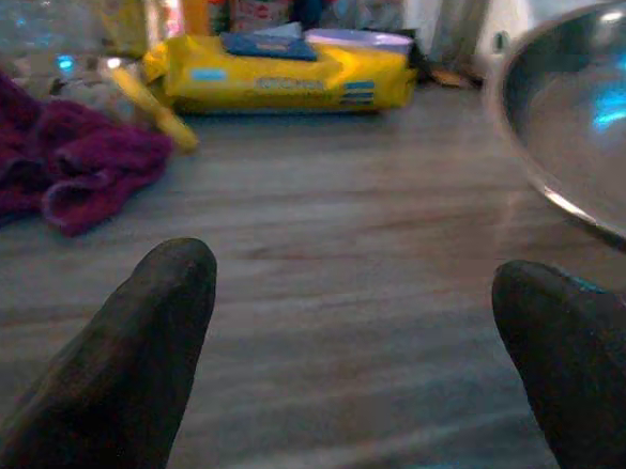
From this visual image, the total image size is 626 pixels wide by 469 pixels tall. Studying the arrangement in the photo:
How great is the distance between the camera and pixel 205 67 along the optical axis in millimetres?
372

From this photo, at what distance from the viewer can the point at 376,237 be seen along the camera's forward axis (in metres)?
0.232

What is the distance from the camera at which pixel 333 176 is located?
29.6 centimetres

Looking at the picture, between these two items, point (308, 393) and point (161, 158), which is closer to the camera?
point (308, 393)

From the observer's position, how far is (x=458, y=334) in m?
0.170

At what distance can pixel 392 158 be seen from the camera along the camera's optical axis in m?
0.331

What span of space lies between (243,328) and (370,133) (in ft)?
0.825

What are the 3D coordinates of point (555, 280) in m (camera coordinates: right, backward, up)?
(0.047, -0.082, -0.009)

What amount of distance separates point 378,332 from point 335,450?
50mm

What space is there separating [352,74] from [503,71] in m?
0.237

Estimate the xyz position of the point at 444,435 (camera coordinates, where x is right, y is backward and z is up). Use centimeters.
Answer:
(4.2, -13.7, -6.5)

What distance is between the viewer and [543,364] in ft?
0.263

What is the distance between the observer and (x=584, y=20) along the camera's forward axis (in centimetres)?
20.3

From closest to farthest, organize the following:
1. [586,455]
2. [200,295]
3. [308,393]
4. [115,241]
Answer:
[586,455] < [200,295] < [308,393] < [115,241]

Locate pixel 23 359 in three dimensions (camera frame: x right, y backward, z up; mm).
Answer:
(-101, -153, -44)

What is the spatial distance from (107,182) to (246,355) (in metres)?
0.145

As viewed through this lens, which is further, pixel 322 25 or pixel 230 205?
pixel 322 25

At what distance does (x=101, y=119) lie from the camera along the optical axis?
0.277m

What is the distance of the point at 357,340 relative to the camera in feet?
0.543

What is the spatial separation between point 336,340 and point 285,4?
1.708 ft

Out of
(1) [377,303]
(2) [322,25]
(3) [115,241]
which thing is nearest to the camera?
(1) [377,303]

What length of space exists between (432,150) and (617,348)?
30.6 centimetres

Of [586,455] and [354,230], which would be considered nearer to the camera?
[586,455]
